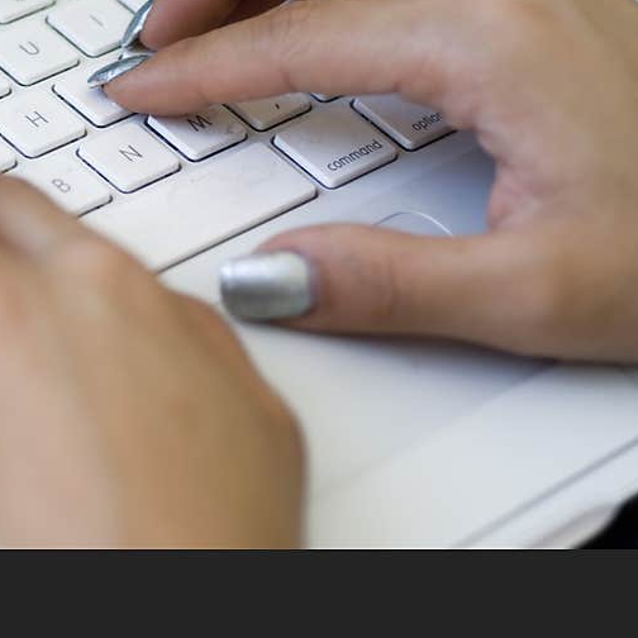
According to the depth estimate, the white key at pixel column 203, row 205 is 420 mm from the camera.
